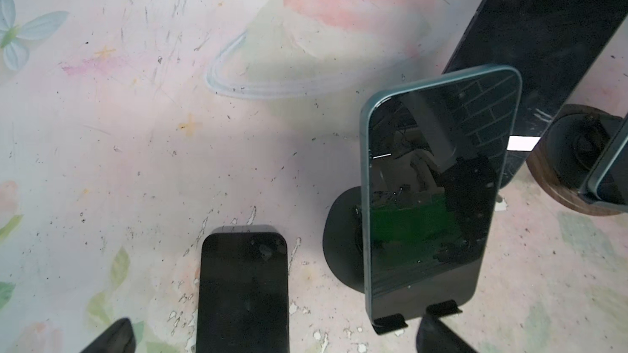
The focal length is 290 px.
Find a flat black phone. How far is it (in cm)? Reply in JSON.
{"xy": [243, 305], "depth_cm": 22.5}
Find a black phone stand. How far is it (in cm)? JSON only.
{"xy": [344, 242], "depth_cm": 24.2}
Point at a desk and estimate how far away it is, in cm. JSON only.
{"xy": [97, 106], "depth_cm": 30.2}
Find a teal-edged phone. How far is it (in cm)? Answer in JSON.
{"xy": [437, 195], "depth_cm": 14.4}
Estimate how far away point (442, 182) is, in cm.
14.1
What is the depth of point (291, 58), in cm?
30.3
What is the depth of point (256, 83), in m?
0.30
